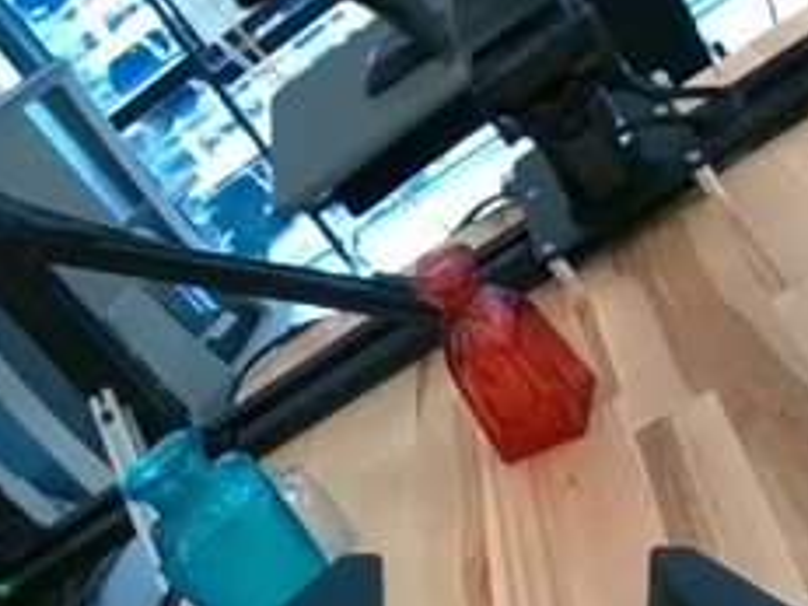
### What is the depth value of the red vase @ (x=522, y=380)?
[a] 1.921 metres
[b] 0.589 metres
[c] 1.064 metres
b

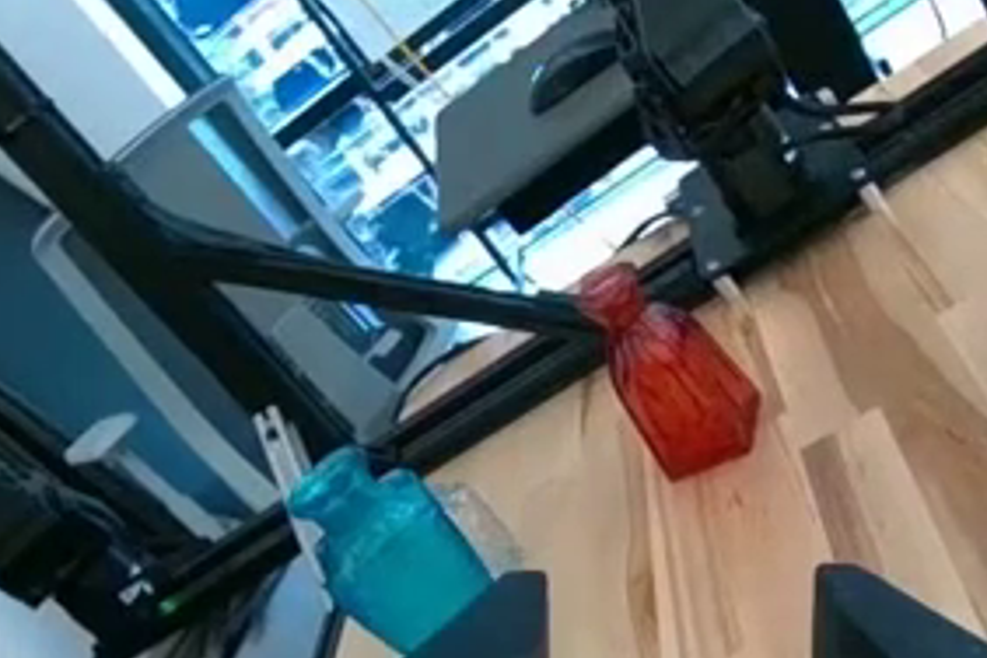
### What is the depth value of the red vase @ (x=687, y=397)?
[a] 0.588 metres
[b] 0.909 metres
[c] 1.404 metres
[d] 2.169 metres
a

